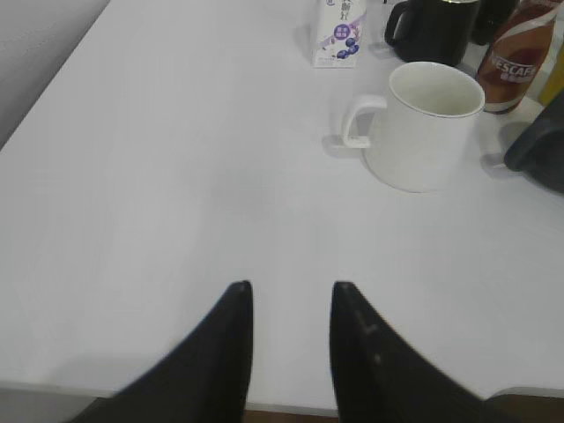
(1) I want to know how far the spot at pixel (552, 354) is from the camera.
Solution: It's roughly 0.303 m from the lens.
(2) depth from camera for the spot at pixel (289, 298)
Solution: Its depth is about 0.318 m.
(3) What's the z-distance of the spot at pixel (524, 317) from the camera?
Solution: About 0.321 m from the camera.
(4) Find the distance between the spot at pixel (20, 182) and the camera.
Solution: I'd estimate 0.375 m.
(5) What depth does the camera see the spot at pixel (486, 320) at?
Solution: Around 0.317 m.
